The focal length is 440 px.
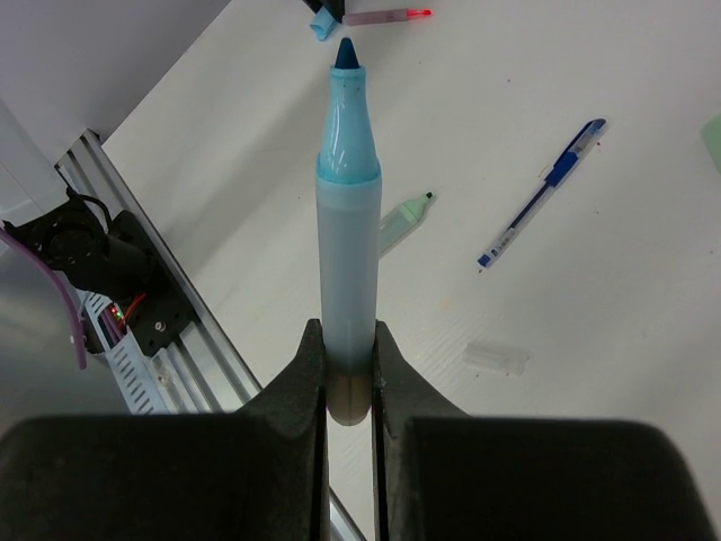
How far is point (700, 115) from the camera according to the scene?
0.323 m

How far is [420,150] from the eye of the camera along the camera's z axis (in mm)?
411

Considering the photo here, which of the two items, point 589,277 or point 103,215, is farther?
point 103,215

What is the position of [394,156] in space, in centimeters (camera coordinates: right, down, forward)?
(3.5, -11.1, 42.1)

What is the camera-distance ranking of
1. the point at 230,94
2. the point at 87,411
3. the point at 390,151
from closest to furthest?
the point at 390,151 < the point at 87,411 < the point at 230,94

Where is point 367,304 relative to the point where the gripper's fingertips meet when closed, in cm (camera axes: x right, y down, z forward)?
(0.4, -1.3, -3.9)

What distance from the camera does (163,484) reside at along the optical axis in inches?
1.24

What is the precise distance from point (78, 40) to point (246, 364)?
1.675ft

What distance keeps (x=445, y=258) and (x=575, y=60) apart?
20.7 cm

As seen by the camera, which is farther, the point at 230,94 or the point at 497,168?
the point at 230,94

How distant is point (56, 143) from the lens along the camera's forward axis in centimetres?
65.0

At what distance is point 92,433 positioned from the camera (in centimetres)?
3.4

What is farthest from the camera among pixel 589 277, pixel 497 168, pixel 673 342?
pixel 497 168

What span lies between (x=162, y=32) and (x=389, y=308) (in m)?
0.562

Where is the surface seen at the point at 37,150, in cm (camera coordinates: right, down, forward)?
(-26.1, -9.9, 35.4)

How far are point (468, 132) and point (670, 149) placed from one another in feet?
0.511

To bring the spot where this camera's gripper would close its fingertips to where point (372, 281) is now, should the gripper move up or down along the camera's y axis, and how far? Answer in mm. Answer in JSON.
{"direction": "up", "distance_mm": 18}

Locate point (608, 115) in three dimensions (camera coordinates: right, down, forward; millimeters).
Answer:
(201, -125, 350)

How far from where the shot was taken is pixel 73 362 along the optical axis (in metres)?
0.510

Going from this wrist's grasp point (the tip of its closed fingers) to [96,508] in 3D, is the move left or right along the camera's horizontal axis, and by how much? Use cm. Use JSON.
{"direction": "left", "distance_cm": 1.7}

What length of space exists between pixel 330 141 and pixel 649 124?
0.350 meters

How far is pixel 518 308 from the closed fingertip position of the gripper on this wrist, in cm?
22.0

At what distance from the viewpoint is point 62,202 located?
37.3 centimetres

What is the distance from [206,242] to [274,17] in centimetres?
31.2

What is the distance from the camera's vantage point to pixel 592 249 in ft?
1.062

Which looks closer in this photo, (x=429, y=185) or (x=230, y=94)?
(x=429, y=185)

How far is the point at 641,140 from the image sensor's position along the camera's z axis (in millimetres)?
334
